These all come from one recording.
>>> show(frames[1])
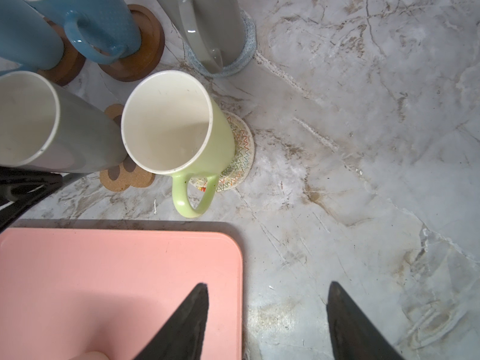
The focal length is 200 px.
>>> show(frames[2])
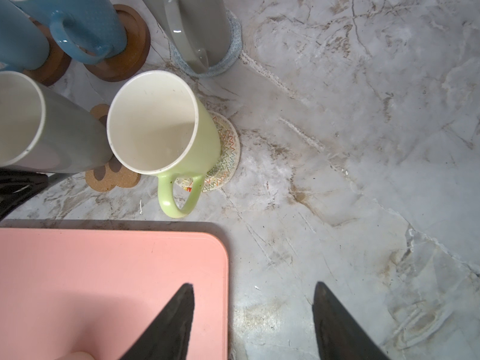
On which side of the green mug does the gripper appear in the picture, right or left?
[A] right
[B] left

A

